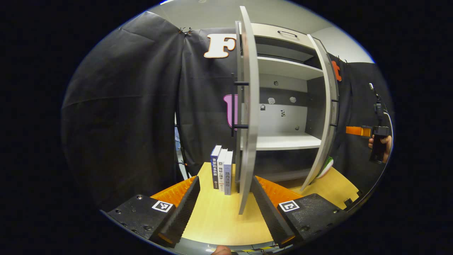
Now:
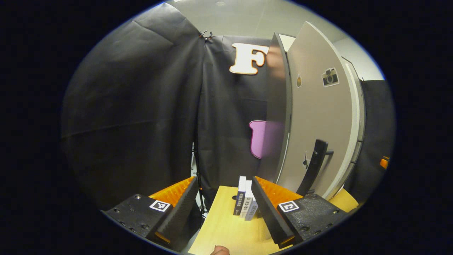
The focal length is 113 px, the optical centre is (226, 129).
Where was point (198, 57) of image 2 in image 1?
[177, 49]
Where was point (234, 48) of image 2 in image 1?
[209, 38]
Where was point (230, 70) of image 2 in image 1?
[205, 55]
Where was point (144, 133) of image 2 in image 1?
[133, 104]
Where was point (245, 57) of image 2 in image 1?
[217, 45]
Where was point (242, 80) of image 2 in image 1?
[215, 63]
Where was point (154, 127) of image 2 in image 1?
[141, 100]
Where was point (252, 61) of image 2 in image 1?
[224, 46]
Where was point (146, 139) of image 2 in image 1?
[134, 108]
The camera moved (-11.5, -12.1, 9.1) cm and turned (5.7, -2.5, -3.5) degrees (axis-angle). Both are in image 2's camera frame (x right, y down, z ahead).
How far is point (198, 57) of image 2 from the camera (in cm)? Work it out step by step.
Same point in image 1: (177, 49)
Lens distortion: too large to triangulate
Estimated depth ≈ 52.9 cm
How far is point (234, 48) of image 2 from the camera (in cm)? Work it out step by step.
Same point in image 1: (209, 38)
Lens distortion: too large to triangulate
Estimated depth ≈ 58.9 cm
